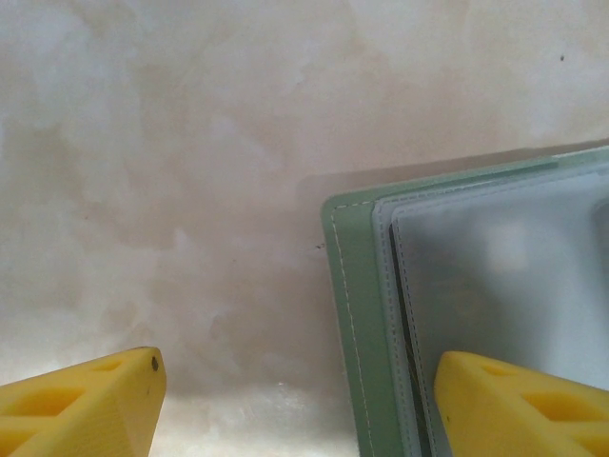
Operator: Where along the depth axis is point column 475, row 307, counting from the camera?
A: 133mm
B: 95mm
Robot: B
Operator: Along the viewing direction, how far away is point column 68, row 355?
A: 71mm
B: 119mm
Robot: B
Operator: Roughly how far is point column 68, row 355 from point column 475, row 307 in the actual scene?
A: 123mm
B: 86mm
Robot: A
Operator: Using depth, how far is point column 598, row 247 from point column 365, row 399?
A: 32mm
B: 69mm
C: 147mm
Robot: B
